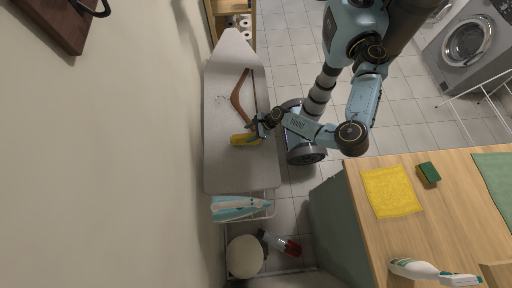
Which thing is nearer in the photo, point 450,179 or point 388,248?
point 388,248

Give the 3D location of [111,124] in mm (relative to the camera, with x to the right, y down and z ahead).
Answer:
(-271, -37, 377)

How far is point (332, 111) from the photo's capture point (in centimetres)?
215.1

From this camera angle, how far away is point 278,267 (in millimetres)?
1595

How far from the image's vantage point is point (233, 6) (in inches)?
60.07

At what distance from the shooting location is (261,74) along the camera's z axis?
1226 millimetres

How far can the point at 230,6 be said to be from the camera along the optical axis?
60.06 inches

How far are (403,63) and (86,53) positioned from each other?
303.2 cm

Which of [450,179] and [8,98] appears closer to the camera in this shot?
[8,98]

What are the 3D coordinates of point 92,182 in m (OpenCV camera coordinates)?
(-0.259, 0.061, 0.319)

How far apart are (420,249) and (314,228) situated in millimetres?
853

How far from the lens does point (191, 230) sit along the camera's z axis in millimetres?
794

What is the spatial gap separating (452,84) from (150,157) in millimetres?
2904

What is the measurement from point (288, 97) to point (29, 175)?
7.062 feet

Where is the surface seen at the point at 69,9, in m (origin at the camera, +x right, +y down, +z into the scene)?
(-0.262, -0.189, 0.284)

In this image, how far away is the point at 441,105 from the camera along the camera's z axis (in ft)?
7.176

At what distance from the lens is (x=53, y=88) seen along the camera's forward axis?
268 millimetres

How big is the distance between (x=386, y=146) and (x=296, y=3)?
2282 millimetres

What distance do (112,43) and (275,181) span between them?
2.577 feet

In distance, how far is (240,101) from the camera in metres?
1.150

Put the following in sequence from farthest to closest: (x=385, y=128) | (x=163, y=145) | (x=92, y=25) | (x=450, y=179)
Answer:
(x=385, y=128), (x=450, y=179), (x=163, y=145), (x=92, y=25)

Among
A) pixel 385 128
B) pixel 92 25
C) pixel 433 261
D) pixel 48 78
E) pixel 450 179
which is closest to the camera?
pixel 48 78

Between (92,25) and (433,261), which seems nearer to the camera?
(92,25)
